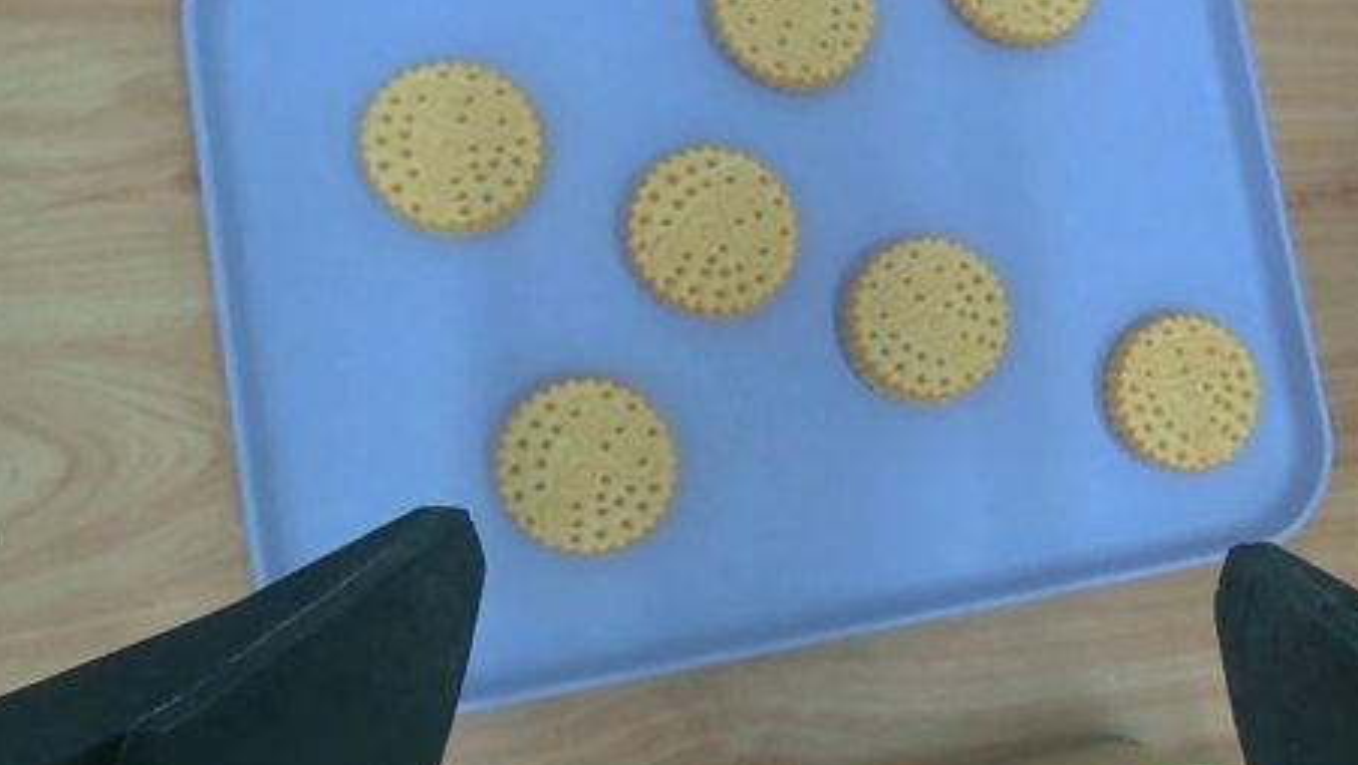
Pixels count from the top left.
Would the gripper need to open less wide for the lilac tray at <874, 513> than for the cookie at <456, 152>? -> no
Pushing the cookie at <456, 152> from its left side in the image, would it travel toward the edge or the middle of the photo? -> the middle
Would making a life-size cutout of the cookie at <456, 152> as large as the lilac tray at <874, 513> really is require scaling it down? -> no
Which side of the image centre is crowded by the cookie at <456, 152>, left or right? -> left
